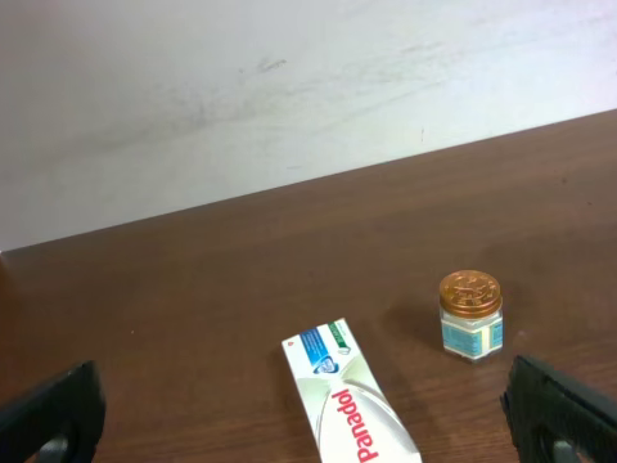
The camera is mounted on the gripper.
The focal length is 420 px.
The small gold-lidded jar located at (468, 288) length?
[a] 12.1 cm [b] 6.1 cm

[b] 6.1 cm

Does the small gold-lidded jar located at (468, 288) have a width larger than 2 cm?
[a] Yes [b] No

[a] Yes

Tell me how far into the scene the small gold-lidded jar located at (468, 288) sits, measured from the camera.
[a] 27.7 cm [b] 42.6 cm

[a] 27.7 cm

